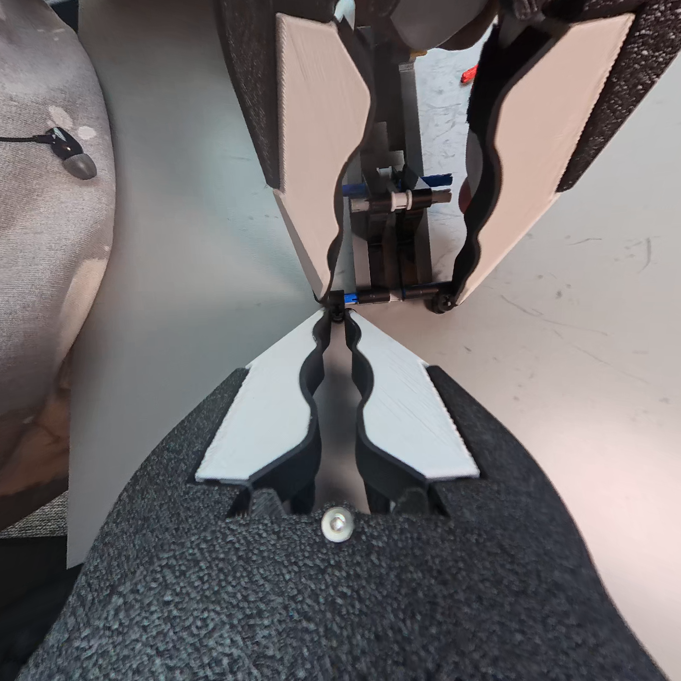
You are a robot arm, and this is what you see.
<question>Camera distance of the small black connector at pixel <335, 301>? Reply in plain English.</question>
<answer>The estimated depth of the small black connector at pixel <335, 301> from the camera is 14.2 cm.</answer>
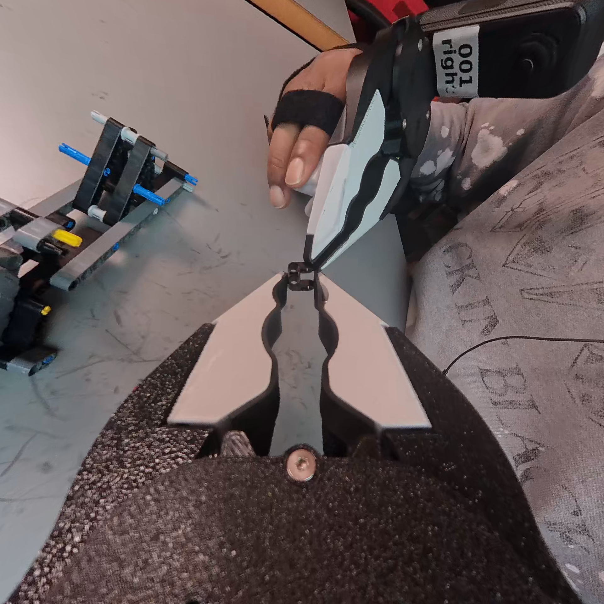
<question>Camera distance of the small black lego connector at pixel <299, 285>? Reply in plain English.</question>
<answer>The estimated depth of the small black lego connector at pixel <299, 285> from the camera is 14.9 cm.</answer>
